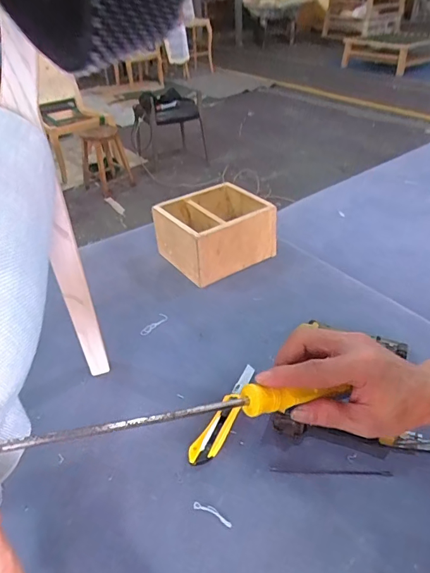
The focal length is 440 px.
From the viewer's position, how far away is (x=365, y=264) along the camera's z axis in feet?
3.335

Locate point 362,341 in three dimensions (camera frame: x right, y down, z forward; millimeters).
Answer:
(117, 44, 350)

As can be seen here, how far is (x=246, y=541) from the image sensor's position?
0.545 meters

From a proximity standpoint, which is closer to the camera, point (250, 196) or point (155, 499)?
point (155, 499)

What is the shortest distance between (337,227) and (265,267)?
34.7 centimetres

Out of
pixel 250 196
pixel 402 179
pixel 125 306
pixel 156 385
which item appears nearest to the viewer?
pixel 156 385

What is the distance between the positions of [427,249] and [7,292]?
3.536ft

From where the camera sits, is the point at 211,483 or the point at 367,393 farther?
the point at 211,483

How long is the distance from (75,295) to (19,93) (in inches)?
11.42

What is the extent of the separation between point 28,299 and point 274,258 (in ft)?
2.580

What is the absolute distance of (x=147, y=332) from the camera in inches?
33.81

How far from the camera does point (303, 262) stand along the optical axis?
1.044 metres

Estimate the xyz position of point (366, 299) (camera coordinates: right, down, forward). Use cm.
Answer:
(31.6, 2.7, 91.7)

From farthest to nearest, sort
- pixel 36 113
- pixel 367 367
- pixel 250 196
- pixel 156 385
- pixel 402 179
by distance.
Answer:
pixel 402 179 → pixel 250 196 → pixel 156 385 → pixel 36 113 → pixel 367 367

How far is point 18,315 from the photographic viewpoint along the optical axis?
0.927 ft

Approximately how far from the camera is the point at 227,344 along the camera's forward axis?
2.689 ft

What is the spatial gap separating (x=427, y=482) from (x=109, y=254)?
79.4 cm

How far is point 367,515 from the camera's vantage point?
1.832ft

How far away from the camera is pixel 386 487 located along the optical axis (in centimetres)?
58.7

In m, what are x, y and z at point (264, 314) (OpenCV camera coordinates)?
(0.100, 0.057, 0.888)

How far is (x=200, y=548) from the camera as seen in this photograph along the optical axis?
0.541m

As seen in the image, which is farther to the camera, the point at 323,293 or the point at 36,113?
the point at 323,293

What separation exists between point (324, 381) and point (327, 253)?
30.86 inches
